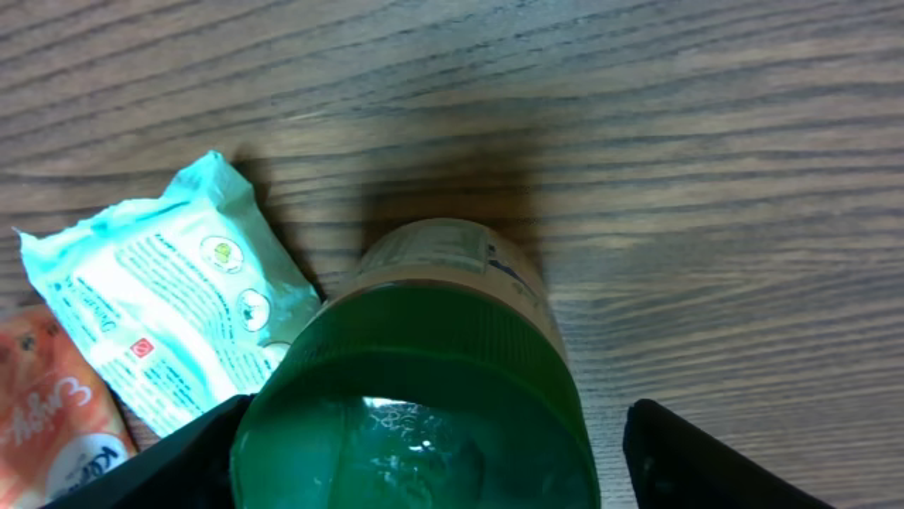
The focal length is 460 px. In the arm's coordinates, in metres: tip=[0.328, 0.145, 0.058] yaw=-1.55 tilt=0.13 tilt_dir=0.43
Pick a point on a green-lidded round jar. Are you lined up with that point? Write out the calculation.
Green-lidded round jar: pixel (415, 414)
Spot straight below the gripper: (458, 297)
Gap right in the picture ≈ -0.004 m
Gap up in the picture ≈ 0.020 m (measured in the arm's xy plane; from this camera angle, the point appears below the landing spot)
Picture right, in the arm's axes = (cos(yaw), sin(yaw)) = (cos(-1.55), sin(-1.55)) = (0.021, -1.000)
Picture up, in the arm's axes = (-sin(yaw), cos(yaw)) = (1.000, 0.021)
Move = gap right × picture right + gap up × picture up = -0.004 × (0.021, -1.000) + 0.020 × (1.000, 0.021) = (0.020, 0.004) m
New position = tip + move = (0.328, 0.145) + (0.020, 0.004) = (0.348, 0.149) m
Distance to move = √(0.020² + 0.004²) = 0.02040 m
Lined up (within 0.02 m)? 0.02040 ≥ 0.02, so no
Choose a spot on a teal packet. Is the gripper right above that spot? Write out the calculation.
Teal packet: pixel (177, 291)
Spot straight below the gripper: (458, 297)
Gap right in the picture ≈ -0.083 m
Gap up in the picture ≈ 0.010 m
Picture right, in the arm's axes = (cos(yaw), sin(yaw)) = (cos(-1.55), sin(-1.55)) = (0.021, -1.000)
Picture up, in the arm's axes = (-sin(yaw), cos(yaw)) = (1.000, 0.021)
Move = gap right × picture right + gap up × picture up = -0.083 × (0.021, -1.000) + 0.010 × (1.000, 0.021) = (0.008, 0.083) m
New position = tip + move = (0.328, 0.145) + (0.008, 0.083) = (0.336, 0.228) m
Distance to move = √(0.008² + 0.083²) = 0.083 m
Lined up (within 0.02 m)? 0.083 ≥ 0.02, so no
